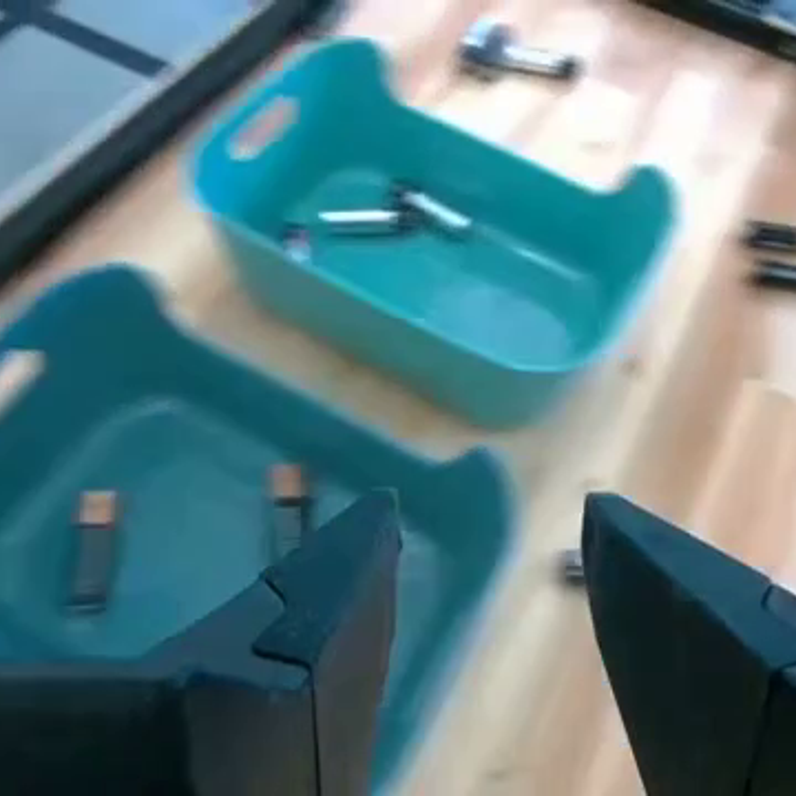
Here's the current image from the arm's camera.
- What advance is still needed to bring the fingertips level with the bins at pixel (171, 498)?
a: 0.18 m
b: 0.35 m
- a
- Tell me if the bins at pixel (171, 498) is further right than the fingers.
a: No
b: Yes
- a
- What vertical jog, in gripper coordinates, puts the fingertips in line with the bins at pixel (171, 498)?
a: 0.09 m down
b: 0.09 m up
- a
